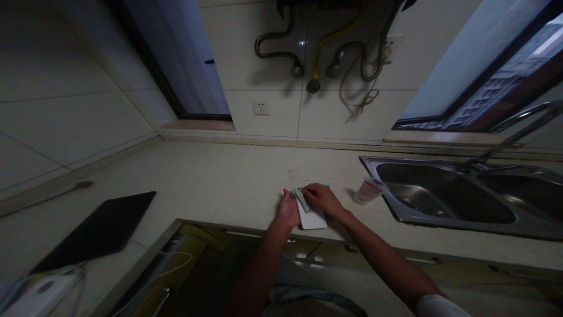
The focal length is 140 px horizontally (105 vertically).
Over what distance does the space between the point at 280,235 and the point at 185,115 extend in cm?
105.3

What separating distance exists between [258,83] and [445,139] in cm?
106.5

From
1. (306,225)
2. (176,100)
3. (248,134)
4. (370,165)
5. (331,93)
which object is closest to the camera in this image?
(306,225)

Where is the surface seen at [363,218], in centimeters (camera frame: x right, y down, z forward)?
(25.8, 24.2, 42.0)

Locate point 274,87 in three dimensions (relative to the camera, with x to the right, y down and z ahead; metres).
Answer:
(-0.020, -0.418, 0.603)

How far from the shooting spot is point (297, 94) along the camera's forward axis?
2.007 feet

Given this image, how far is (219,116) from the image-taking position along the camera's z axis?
864mm

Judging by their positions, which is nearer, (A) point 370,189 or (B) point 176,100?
(A) point 370,189

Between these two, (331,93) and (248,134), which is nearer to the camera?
(331,93)

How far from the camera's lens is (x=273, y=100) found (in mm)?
650

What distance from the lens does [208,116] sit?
871 millimetres

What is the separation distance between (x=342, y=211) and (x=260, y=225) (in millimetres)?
239

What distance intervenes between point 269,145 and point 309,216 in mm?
582

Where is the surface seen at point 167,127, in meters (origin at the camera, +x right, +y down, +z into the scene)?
(-0.720, -0.271, 0.885)

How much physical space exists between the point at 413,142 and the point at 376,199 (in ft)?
1.55

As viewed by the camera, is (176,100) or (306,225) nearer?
(306,225)

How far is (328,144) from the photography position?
0.79 meters

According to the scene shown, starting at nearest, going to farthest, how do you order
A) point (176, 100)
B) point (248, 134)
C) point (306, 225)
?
point (306, 225)
point (248, 134)
point (176, 100)

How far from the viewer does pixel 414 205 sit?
2.237ft

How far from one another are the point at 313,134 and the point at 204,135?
25.89 inches

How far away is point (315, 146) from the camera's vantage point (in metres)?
0.81

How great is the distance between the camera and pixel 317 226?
0.38 metres

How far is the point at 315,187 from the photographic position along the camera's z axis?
40.8 cm
